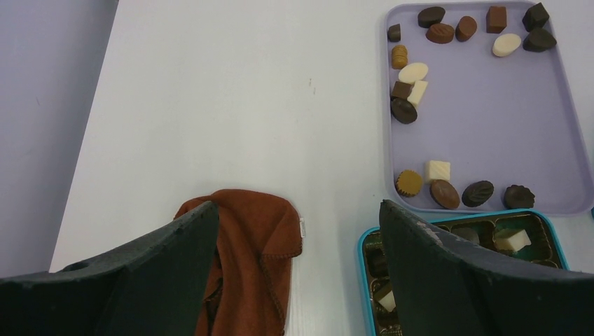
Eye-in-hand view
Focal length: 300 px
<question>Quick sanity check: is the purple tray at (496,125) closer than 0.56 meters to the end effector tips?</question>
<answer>yes</answer>
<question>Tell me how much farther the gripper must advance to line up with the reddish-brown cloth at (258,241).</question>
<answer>0.079 meters</answer>
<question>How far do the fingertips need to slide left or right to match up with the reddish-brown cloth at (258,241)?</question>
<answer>left 0.047 meters</answer>
